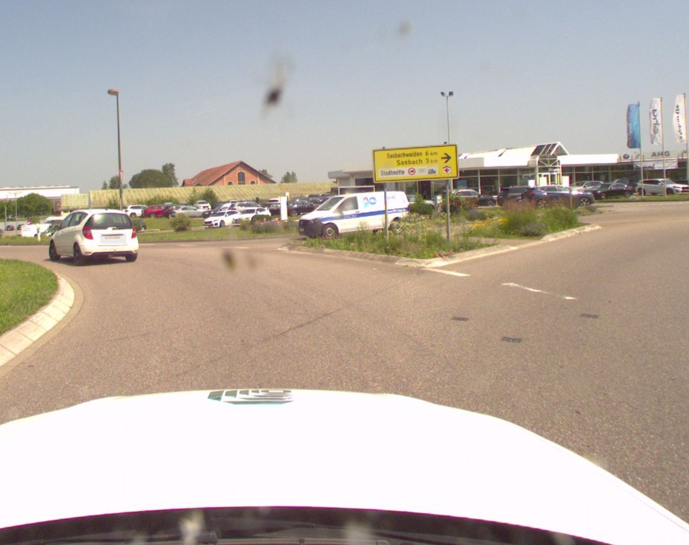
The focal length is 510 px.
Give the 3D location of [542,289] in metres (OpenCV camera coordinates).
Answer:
(3.10, 0.21, 9.36)

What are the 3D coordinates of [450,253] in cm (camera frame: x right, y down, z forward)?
(244, -52, 1345)

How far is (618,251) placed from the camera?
15015 mm

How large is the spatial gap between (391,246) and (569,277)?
4.93 meters

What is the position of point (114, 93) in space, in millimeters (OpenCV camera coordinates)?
(-12553, -9481, 25099)

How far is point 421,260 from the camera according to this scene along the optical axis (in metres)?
12.8

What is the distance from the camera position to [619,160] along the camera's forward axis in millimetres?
66263

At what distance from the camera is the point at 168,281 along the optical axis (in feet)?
32.6

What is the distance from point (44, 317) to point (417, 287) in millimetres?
6128

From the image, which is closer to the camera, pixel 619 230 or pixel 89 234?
pixel 89 234

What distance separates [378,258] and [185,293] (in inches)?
260

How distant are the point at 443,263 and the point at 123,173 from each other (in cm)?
1813

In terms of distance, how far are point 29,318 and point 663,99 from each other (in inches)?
1978

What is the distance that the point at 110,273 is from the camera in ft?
36.5

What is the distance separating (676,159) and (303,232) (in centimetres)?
5860

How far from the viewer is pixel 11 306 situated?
252 inches

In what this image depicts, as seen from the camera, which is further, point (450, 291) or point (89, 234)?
point (89, 234)

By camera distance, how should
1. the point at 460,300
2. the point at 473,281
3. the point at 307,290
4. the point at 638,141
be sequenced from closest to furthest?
the point at 460,300 < the point at 307,290 < the point at 473,281 < the point at 638,141

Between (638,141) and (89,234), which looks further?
(638,141)

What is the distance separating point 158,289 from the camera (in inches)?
345

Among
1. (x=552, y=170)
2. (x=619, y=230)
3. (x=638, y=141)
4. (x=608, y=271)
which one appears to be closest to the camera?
(x=608, y=271)

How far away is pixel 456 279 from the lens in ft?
34.5

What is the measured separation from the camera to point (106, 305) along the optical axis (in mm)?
7334
